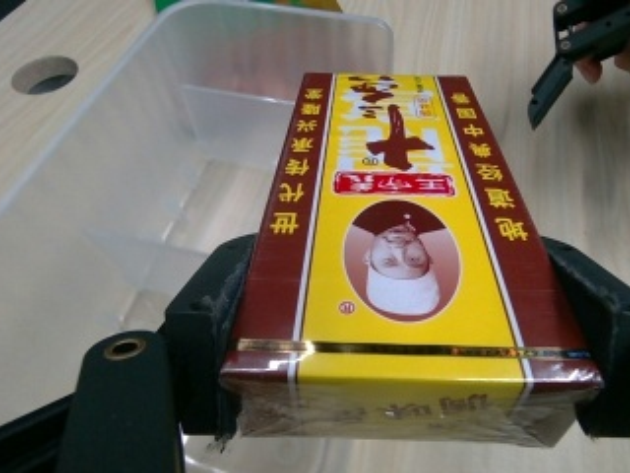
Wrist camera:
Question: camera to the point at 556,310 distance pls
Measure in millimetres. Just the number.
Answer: 75

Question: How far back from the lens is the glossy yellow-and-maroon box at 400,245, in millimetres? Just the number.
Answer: 89

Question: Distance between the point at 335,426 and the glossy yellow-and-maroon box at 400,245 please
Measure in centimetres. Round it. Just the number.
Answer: 4

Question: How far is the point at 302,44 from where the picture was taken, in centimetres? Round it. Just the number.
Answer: 25

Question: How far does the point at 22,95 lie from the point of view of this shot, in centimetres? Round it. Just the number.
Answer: 35

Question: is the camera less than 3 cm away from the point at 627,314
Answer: no

